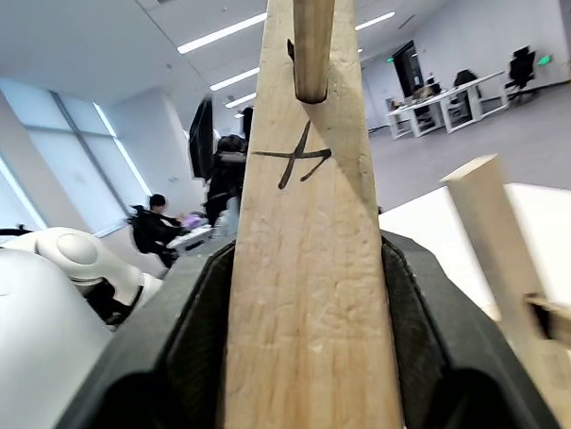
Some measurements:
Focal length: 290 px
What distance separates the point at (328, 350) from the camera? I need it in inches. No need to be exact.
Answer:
3 in, roughly.
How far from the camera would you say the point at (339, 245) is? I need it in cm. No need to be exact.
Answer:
Around 8 cm.
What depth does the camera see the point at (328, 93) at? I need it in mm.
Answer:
Approximately 100 mm.
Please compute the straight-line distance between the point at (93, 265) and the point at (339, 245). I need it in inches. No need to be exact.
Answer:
Roughly 12 in.
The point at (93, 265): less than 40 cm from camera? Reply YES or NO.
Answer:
YES.
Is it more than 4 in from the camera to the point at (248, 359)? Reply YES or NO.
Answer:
NO.
